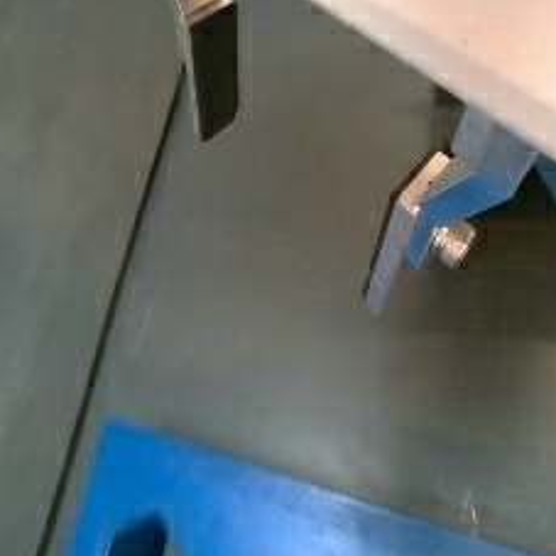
### Is point (317, 116) farther from the camera than point (407, 447), or is it the other way around? Reply in plain English.
Point (317, 116) is further away.

### Is point (258, 209) farther from the camera than point (469, 407), or is it the other way around? Reply in plain English.
Point (258, 209) is further away.

### camera to point (150, 194) distance pls
A rough figure will do. Reply in plain English.
Somewhere near 0.30m.

### Camera distance of point (184, 278)? A rough figure will do. Reply in plain English.
Close to 0.27m.

### Based on this photo, what's the distance between point (258, 209) and point (317, 116)? A rough figure will do. Reply in plain English.
About 0.07m.

### What depth does the camera see point (52, 8) at? A rough figure will do. Reply in plain English.
0.28m or so.

